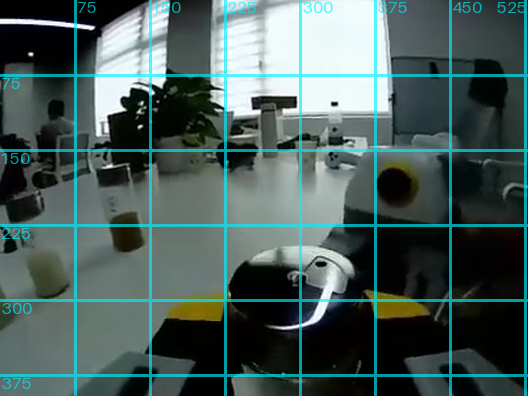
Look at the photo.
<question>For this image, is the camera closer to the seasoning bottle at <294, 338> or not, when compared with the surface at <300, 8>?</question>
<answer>yes</answer>
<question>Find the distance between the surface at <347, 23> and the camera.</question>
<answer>72.7 in</answer>
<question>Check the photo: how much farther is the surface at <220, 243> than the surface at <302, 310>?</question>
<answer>11.8 in</answer>
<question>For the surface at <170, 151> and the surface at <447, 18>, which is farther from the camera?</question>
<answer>the surface at <447, 18></answer>
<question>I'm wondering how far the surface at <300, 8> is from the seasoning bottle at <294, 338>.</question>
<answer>102.2 in</answer>
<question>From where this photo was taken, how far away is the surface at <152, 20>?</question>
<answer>103.7 in</answer>
